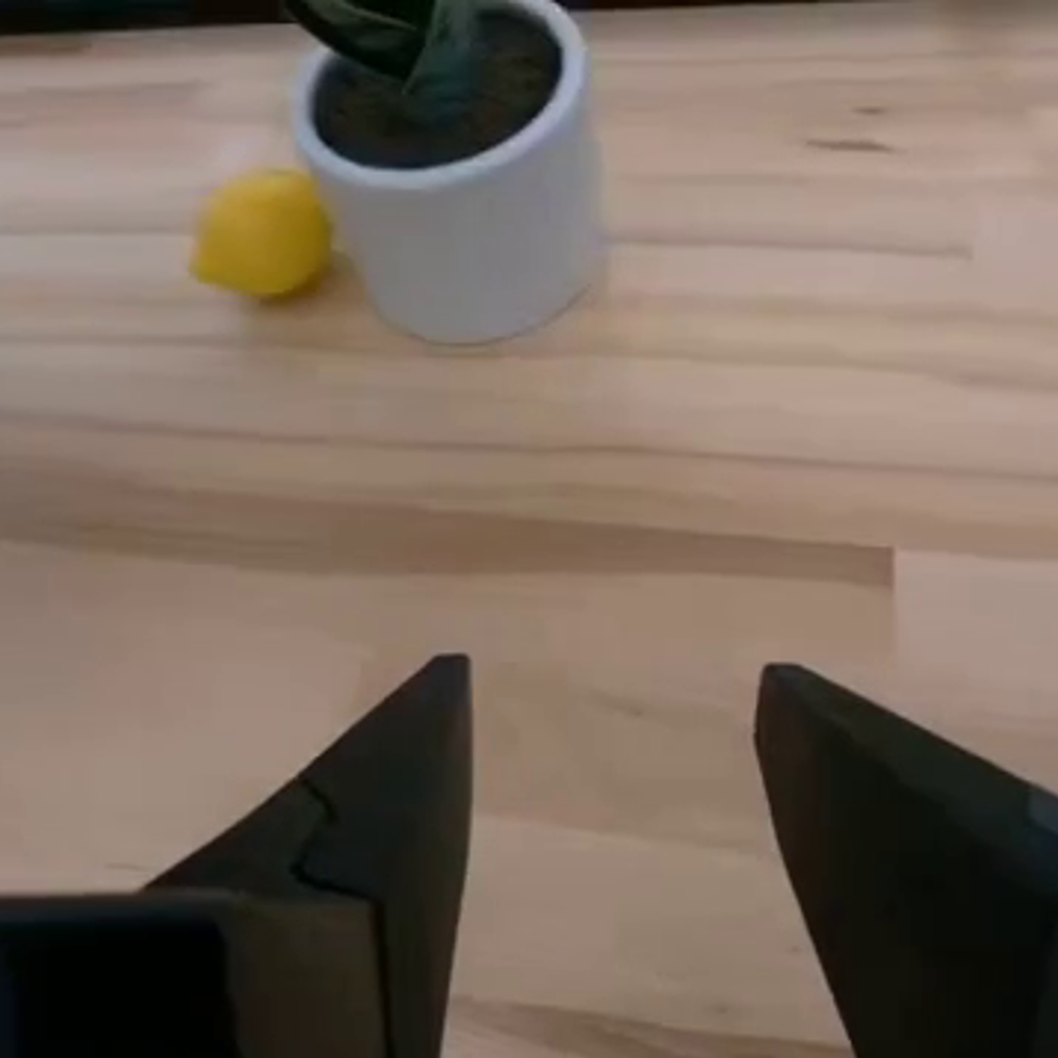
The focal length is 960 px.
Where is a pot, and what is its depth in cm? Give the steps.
Location: (471, 234)
Endpoints: (331, 215), (596, 142)
Apparent span = sqrt((596 - 331)^2 + (215 - 142)^2) = 275 px
Physical span ≈ 8.7 cm
Distance = focal length * physical span / apparent span = 960 * 8.7 / 275 = 30.4 cm
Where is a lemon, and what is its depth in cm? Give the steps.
Location: (261, 252)
Endpoints: (254, 293), (276, 171)
Apparent span = sqrt((276 - 254)^2 + (293 - 171)^2) = 124 px
Physical span ≈ 4.4 cm
Distance = focal length * physical span / apparent span = 960 * 4.4 / 124 = 34.1 cm
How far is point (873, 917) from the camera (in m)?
0.082
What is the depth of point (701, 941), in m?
0.243
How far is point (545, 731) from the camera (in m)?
0.274
